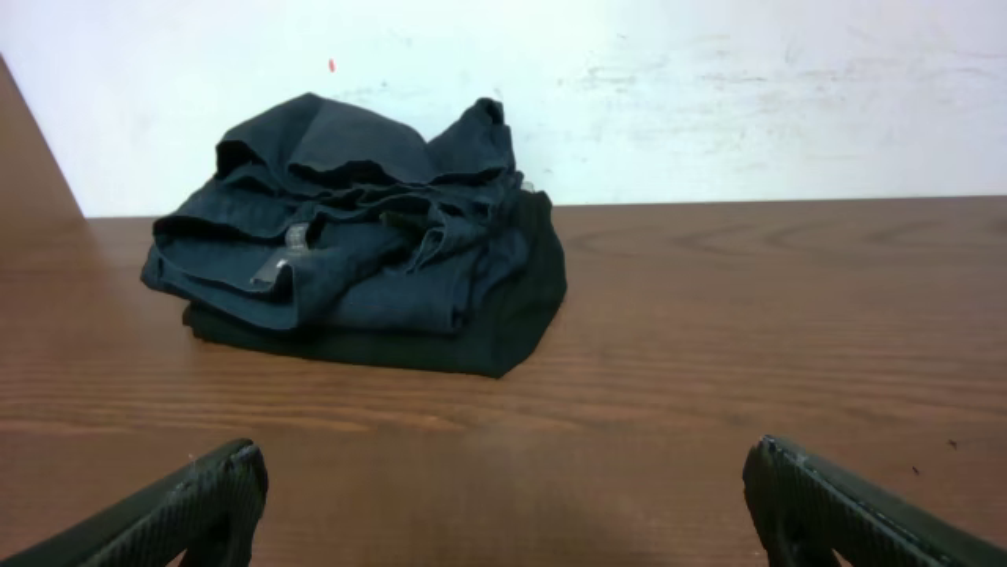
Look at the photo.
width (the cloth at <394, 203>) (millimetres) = 227
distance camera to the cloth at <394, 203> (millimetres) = 380
